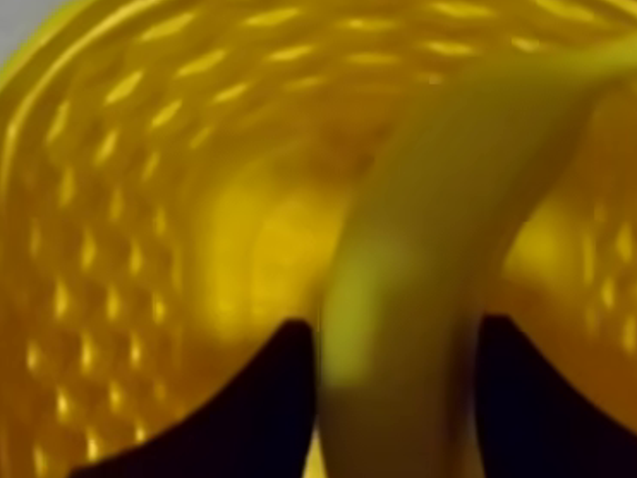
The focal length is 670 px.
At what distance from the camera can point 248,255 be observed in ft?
0.765

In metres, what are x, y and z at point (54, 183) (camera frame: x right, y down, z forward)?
(-0.071, -0.014, 0.167)

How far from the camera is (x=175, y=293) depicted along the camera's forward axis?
8.63 inches

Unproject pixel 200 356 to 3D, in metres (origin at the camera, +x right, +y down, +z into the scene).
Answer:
(-0.041, 0.040, 0.223)

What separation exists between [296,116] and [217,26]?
2.42 inches

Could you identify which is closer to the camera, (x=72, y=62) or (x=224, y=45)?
(x=72, y=62)

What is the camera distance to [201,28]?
0.168 meters

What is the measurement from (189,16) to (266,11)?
2.1 centimetres

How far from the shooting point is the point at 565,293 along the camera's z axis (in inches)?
7.76

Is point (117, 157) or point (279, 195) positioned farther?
point (279, 195)

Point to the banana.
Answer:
(426,253)

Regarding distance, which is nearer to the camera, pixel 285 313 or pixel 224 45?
pixel 224 45

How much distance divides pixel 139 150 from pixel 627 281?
0.488ft

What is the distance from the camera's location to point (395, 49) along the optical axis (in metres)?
0.190

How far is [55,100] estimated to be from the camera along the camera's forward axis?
0.158 m

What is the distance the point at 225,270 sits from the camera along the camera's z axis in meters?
0.231

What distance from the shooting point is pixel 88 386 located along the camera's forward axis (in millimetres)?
179

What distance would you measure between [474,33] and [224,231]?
11.0 centimetres
